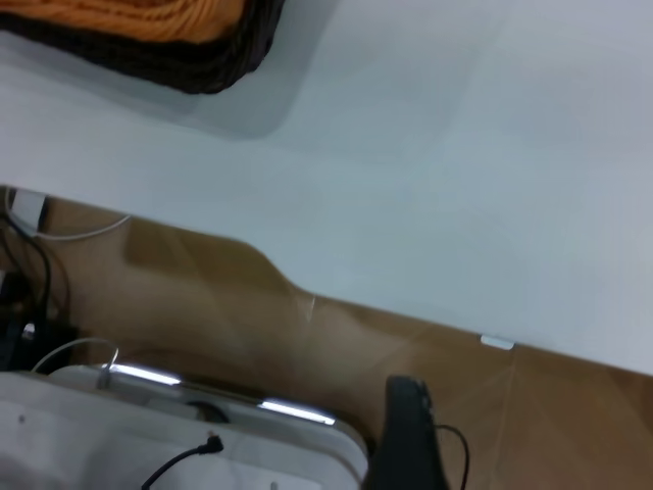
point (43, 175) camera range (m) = 0.45
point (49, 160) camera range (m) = 0.45
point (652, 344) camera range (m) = 0.40
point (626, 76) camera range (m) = 0.41
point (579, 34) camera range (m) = 0.42
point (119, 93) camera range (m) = 0.45
